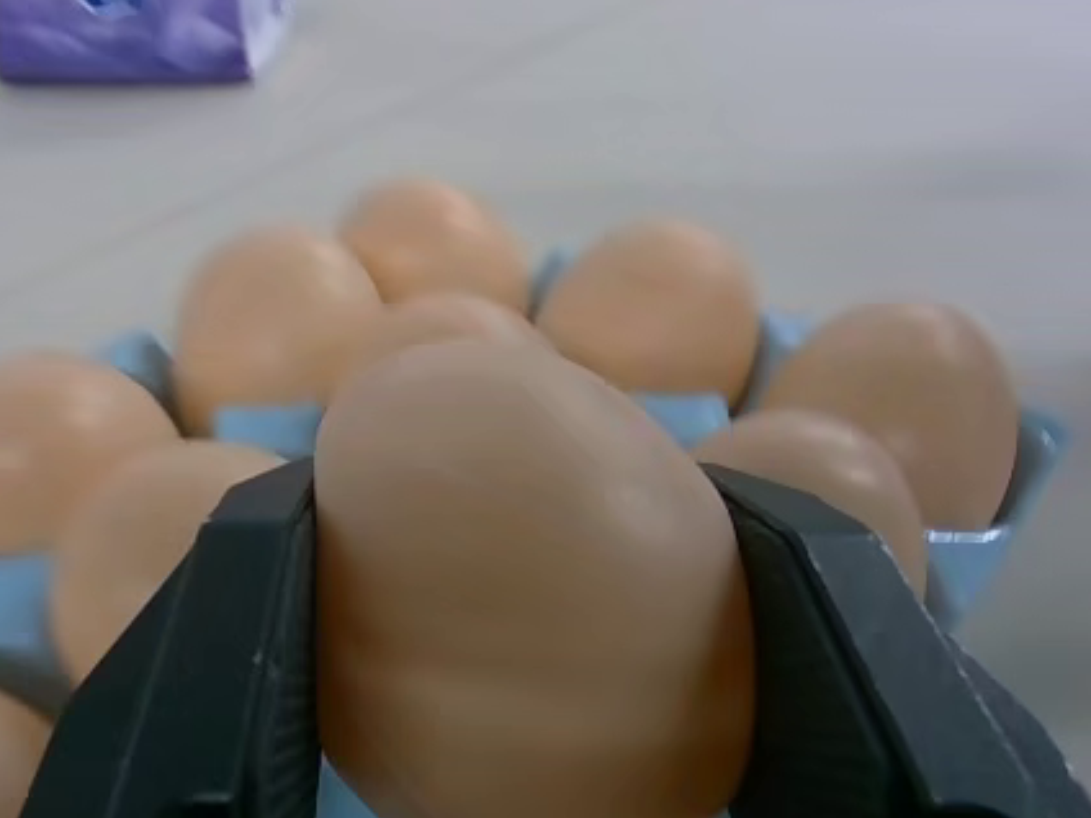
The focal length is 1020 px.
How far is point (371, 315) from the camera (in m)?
0.177
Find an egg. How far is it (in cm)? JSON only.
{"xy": [912, 374], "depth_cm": 14.9}
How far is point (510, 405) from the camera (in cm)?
8.2
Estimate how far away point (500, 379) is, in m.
0.085
